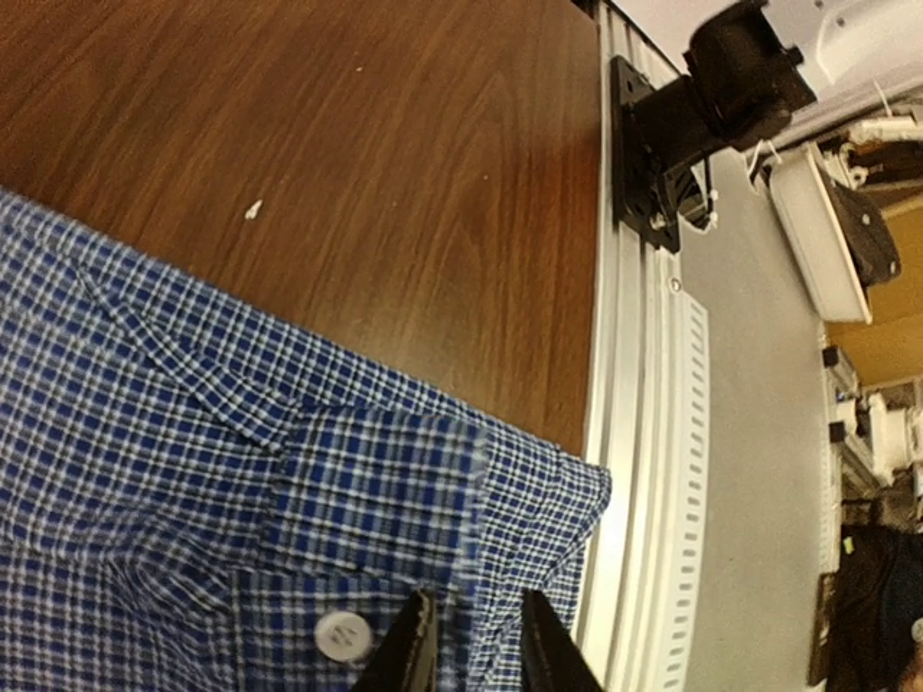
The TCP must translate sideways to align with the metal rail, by 4.0 inches right.
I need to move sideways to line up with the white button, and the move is 1.4 inches left.
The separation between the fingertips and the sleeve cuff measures 1.6 inches.
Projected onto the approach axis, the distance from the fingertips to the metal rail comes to 6.7 inches.
